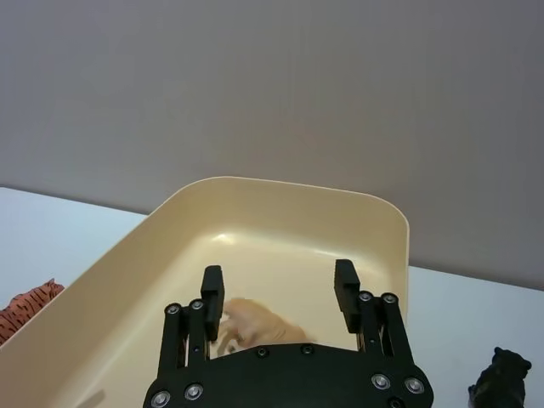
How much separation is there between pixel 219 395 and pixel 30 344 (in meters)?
0.220

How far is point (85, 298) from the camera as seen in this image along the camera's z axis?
11.06 inches

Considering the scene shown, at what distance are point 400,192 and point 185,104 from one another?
245 mm

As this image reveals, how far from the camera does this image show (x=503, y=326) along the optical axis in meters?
0.299

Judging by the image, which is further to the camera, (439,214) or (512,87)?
(439,214)

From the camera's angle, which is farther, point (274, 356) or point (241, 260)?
point (241, 260)

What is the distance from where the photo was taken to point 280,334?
0.301m

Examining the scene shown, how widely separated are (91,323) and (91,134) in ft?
0.845

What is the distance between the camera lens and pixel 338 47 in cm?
28.1

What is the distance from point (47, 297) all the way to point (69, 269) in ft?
0.351

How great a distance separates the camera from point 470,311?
12.34 inches

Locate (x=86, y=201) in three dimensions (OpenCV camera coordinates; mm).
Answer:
(-292, -3, 516)

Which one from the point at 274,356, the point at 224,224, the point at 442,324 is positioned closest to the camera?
the point at 274,356

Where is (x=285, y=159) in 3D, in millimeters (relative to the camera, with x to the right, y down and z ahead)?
(12, -48, 359)

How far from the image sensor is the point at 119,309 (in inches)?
12.35

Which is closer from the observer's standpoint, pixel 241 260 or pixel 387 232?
pixel 387 232

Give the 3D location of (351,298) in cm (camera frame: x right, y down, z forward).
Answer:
(3.6, 4.4, 15.4)

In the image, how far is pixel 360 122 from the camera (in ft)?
1.018

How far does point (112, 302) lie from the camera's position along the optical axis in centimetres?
30.6

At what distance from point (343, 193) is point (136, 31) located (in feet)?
0.875

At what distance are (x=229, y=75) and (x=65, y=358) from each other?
0.287 metres

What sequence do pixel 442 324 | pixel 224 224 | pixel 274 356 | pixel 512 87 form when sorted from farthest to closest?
pixel 224 224 → pixel 442 324 → pixel 512 87 → pixel 274 356

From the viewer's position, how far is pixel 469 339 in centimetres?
29.2
